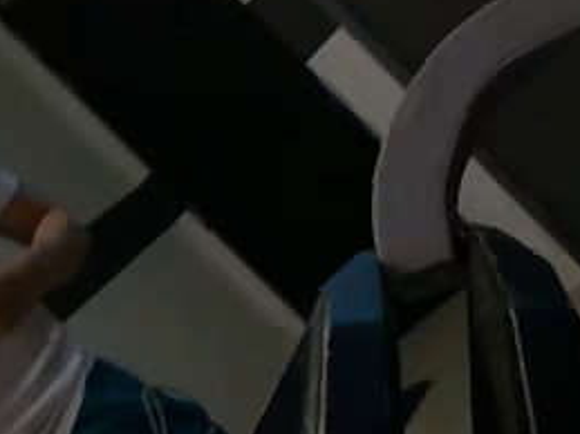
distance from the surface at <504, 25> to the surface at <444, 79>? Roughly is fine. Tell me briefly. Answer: About 1 cm, straight-line.
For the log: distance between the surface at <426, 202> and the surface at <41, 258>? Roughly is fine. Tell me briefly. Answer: ~110 cm
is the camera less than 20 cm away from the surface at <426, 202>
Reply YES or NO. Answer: YES
